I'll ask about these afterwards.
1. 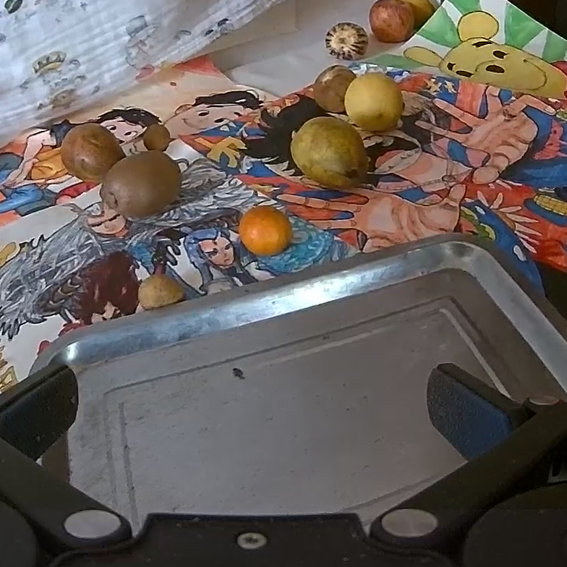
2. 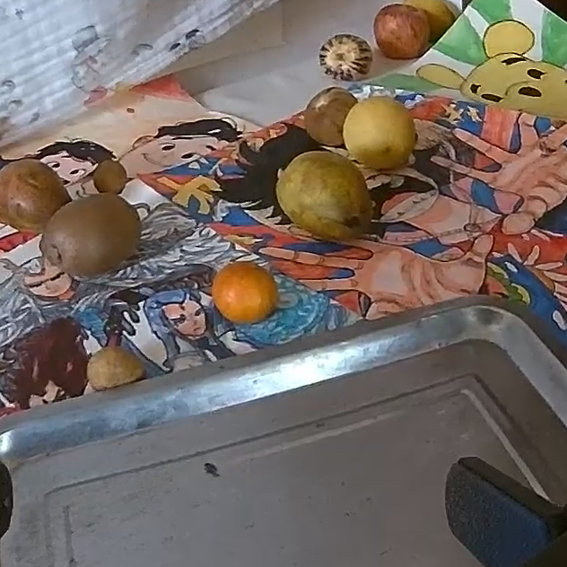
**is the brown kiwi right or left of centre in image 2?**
left

